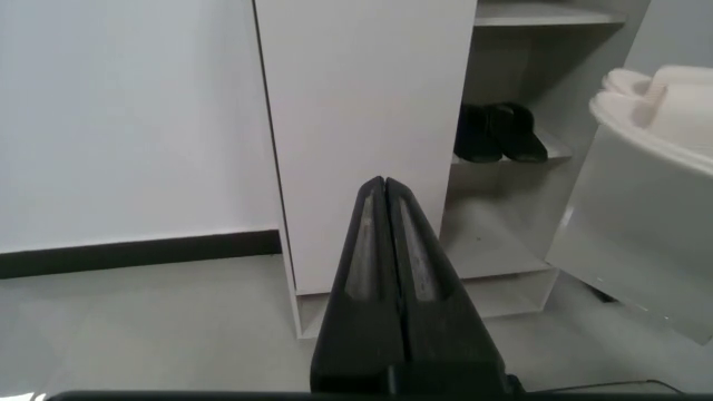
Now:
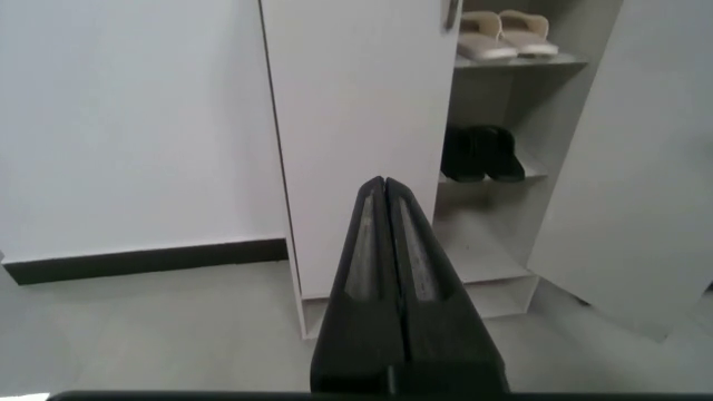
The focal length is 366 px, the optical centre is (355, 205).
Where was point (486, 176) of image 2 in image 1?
[503, 157]
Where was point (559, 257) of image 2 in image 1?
[584, 249]
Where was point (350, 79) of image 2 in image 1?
[349, 38]
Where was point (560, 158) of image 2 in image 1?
[588, 137]
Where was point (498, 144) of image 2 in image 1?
[514, 127]
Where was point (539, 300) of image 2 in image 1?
[557, 296]
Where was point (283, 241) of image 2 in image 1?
[276, 233]
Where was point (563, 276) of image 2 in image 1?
[587, 270]
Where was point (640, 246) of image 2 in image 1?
[681, 236]
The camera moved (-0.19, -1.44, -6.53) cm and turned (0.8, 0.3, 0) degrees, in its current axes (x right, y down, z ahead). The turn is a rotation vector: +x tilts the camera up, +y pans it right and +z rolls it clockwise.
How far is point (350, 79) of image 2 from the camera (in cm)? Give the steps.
In image 1: (349, 38)
Lens distortion: small
With the camera's turn undone = (349, 38) rotated by (-0.8, -0.3, 0) degrees = (347, 44)
Disparity in y = 44 − 79 = -35 px
Pixels from centre = 44 − 205 = -161 px
Depth = (focal length × move down − pixels from centre × move ahead) / disparity = (366 × (-1.44) − (-161) × (-6.53)) / (-35) = (-527.04 − 1051.33) / (-35) = -1578.37 / (-35) = 45.1 cm
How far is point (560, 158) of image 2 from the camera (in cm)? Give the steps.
In image 1: (588, 137)
Lens distortion: small
With the camera's turn undone = (588, 137) rotated by (-0.8, -0.3, 0) degrees = (585, 142)
Disparity in x = 585 − 560 = 25 px
Pixels from centre = 585 − 355 = 230 px
Depth = (focal length × move right − pixels from centre × move ahead) / disparity = (366 × (-0.19) − 230 × (-6.53)) / 25 = (-69.54 − (-1501.9)) / 25 = 1432.36 / 25 = 57.3 cm
